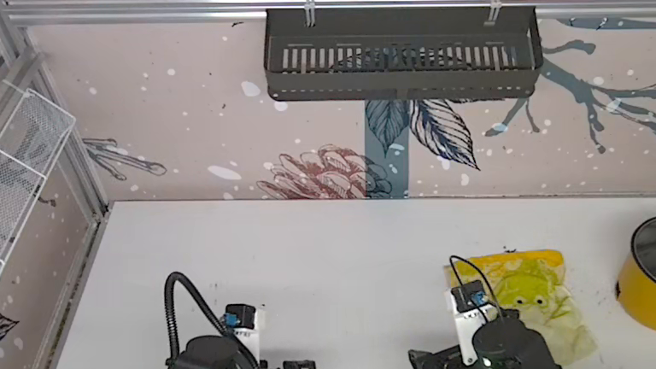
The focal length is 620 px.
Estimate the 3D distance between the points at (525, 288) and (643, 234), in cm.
21.0
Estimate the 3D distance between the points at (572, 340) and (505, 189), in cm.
36.9
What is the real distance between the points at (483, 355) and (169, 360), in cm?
32.9
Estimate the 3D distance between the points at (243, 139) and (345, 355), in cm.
45.4
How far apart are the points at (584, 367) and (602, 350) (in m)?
0.05
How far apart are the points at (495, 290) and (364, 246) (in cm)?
25.1
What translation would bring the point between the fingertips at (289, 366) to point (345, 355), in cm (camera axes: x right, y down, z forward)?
7.4, 1.0, 15.9
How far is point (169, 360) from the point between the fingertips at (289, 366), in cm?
24.4
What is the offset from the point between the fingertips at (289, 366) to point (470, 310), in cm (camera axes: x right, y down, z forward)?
22.4, -9.5, -17.5
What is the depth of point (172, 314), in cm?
66.5
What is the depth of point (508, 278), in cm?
109.6
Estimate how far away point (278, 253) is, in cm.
115.2
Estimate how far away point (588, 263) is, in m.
1.14
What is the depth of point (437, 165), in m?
1.22
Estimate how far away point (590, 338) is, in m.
1.02
